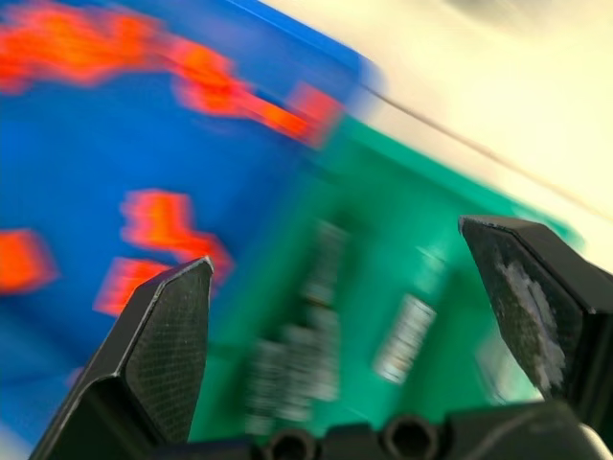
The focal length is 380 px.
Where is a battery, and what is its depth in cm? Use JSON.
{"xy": [397, 356], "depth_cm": 21.3}
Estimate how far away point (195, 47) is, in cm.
25.3
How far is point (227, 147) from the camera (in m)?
0.240
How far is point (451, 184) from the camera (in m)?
0.230
